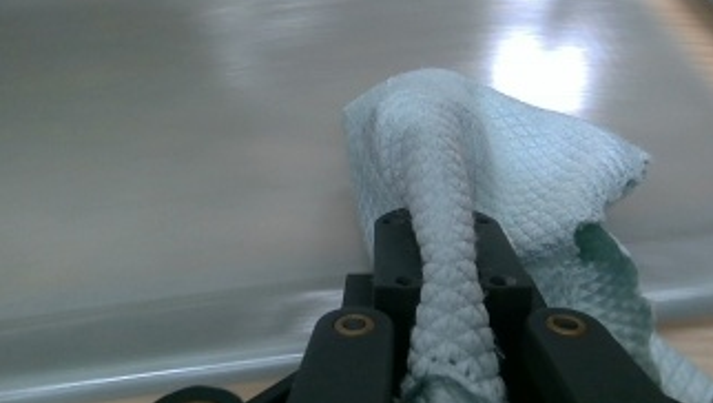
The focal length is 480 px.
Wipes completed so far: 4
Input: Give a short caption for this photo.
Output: Gripper holding a textured cloth
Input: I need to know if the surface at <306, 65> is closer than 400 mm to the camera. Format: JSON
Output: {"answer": true}
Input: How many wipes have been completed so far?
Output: 4 wipes
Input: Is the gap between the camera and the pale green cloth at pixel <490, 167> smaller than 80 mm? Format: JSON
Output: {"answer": false}
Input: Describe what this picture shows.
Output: A black gripper is holding a bunched-up, pale blue-green textured cloth over a shiny grey surface.
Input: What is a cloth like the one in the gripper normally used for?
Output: It is normally used for wiping and cleaning surfaces.
